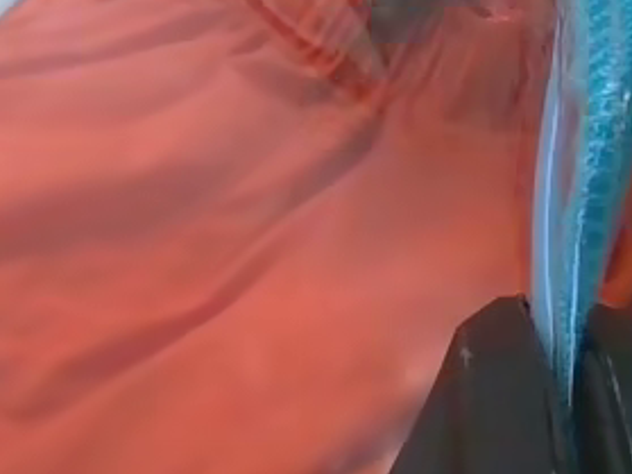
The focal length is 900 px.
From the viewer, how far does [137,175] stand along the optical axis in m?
0.167

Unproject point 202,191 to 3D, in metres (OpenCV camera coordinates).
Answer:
(-0.019, -0.008, 0.163)

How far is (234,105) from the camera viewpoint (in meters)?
0.173

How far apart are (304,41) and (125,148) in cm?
4.0

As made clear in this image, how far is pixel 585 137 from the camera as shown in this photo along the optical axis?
0.081 m

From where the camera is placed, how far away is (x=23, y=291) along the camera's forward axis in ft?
0.509

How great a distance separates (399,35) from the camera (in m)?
0.172

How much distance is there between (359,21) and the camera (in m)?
0.176

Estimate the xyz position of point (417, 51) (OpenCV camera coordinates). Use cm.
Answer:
(1.9, -3.5, 16.9)

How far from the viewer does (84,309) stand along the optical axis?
150 millimetres

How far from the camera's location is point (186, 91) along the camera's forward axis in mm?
178

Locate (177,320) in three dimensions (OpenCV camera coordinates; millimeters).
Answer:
(-22, 13, 147)

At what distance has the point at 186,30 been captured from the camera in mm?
187

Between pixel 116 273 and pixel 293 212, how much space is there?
3.1cm
